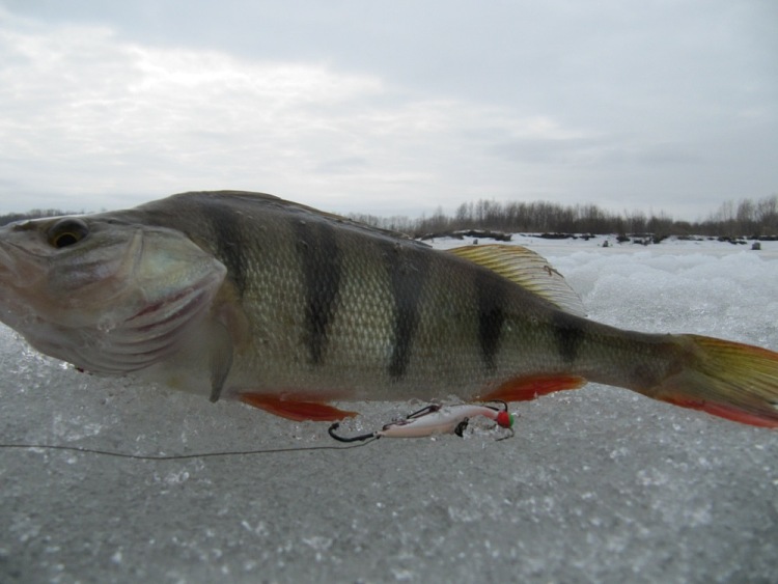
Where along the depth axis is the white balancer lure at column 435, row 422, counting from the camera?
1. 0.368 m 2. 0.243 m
2
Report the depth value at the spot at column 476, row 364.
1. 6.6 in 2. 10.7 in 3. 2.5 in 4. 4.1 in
2
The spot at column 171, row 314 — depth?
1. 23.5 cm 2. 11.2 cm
1
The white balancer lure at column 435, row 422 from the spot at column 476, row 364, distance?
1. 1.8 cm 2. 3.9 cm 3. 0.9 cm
2
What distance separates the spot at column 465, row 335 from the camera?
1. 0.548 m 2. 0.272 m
2
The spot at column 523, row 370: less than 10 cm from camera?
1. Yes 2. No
2
